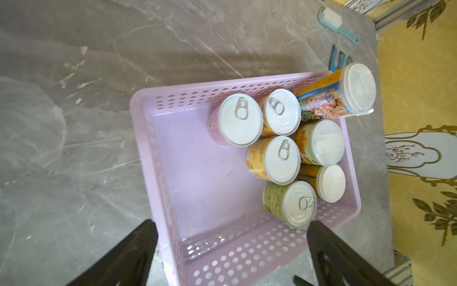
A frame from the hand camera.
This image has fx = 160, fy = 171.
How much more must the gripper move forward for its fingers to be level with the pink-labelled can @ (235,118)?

Around 0.163 m forward.

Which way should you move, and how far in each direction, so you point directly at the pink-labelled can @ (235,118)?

0.009 m right and 0.006 m up in the gripper's frame.

